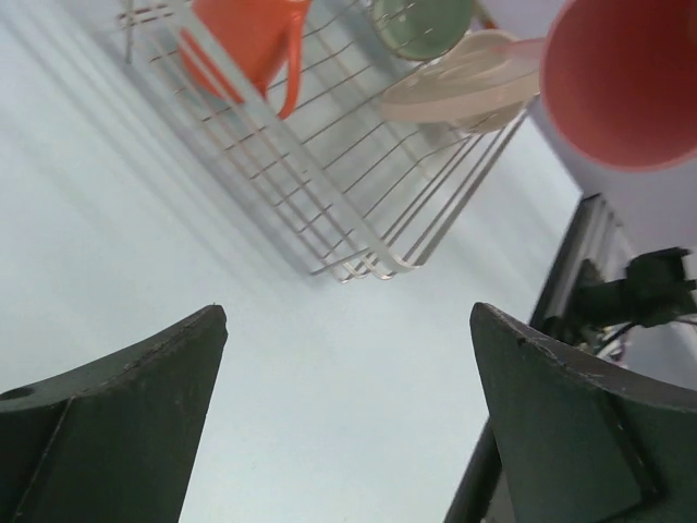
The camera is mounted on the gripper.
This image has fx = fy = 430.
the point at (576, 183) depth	33.3 inches.
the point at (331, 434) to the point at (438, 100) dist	11.6 inches.
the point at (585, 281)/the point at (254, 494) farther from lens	The point at (585, 281).
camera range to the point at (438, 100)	14.5 inches.
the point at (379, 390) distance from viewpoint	15.1 inches.
